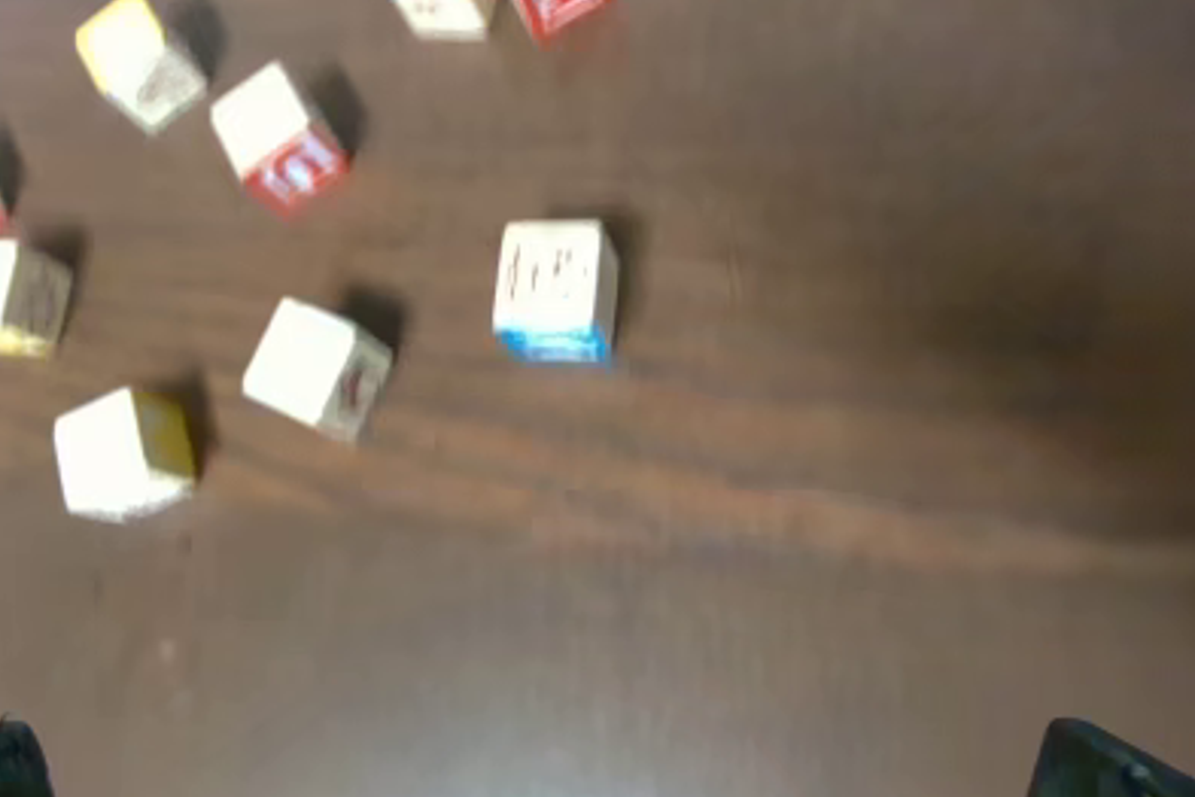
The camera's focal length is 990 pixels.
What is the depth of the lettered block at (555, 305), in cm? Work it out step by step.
Real size ≈ 4.0 cm
Endpoints: (553, 361), (559, 224)
Size in pixels = √((559 - 553)² + (361 - 224)²) = 137 px
Depth = focal length × real size / size in pixels = 990 × 4.0 / 137 = 28.9 cm
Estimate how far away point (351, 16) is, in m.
0.357
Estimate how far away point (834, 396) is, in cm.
28.1
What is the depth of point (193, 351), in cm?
34.6
